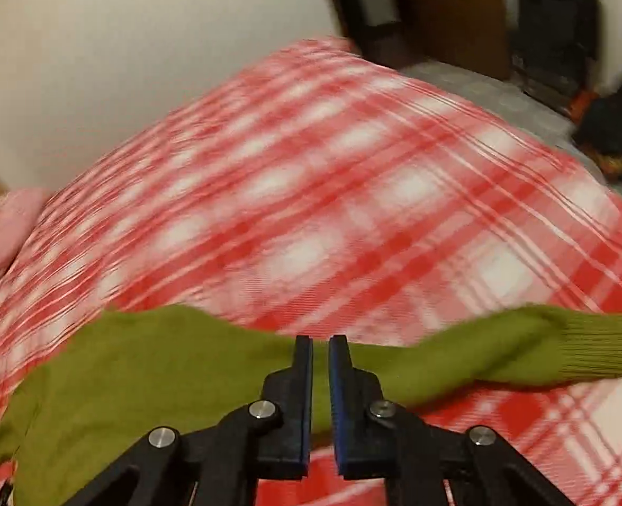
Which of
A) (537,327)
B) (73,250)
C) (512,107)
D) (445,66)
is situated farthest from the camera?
(445,66)

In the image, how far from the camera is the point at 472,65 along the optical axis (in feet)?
6.14

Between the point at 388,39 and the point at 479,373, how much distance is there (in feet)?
12.49

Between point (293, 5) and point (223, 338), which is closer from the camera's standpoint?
point (223, 338)

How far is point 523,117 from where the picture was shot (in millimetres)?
1404

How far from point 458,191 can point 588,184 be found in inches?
7.17

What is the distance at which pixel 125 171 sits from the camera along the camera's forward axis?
86.6 cm

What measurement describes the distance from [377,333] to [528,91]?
207.3 cm

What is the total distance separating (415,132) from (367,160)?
10.2 centimetres

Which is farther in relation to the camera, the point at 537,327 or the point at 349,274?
the point at 349,274

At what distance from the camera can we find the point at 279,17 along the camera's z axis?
169.8 centimetres

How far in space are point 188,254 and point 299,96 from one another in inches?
19.47

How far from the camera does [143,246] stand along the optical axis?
51.3 cm

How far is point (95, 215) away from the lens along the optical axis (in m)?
0.73

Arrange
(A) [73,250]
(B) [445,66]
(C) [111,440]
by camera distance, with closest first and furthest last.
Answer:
(C) [111,440] → (A) [73,250] → (B) [445,66]

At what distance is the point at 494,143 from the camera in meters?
0.40

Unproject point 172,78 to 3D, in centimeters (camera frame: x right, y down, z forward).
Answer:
(-86.5, -108.9, 168.0)

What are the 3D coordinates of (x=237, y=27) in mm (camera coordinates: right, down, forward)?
(-465, -1421, 1653)

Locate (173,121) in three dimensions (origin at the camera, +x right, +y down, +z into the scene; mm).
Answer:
(-498, -478, 1039)

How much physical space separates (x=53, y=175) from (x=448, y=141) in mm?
2276

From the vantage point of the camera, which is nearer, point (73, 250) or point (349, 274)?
point (349, 274)

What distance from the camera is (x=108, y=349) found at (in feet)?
1.21

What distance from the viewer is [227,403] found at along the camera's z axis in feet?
0.91
